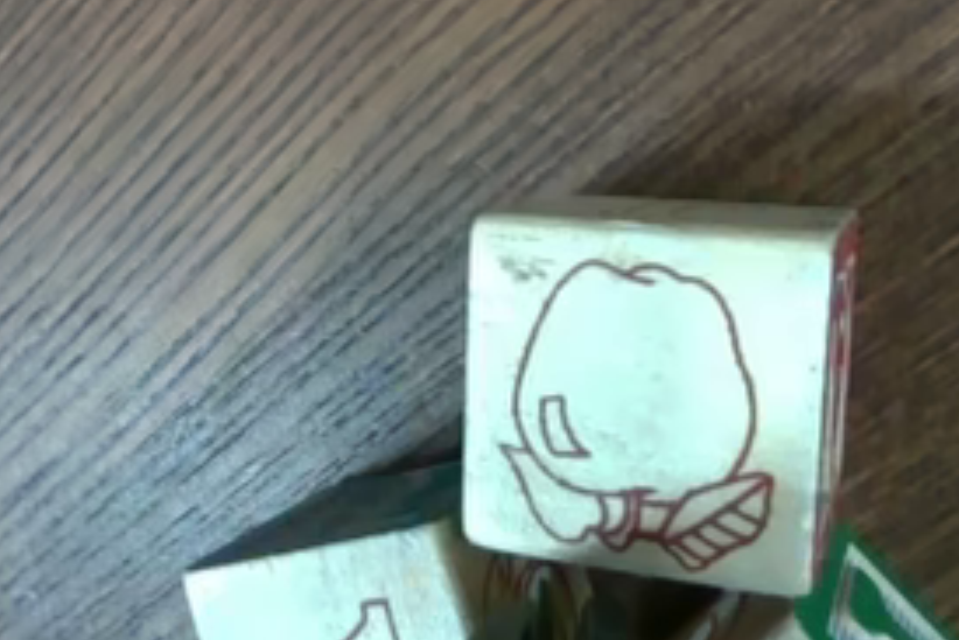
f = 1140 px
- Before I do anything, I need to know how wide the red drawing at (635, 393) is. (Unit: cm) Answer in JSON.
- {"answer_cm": 2.0}
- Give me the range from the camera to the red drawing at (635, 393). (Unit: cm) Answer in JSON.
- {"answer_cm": 9.2}
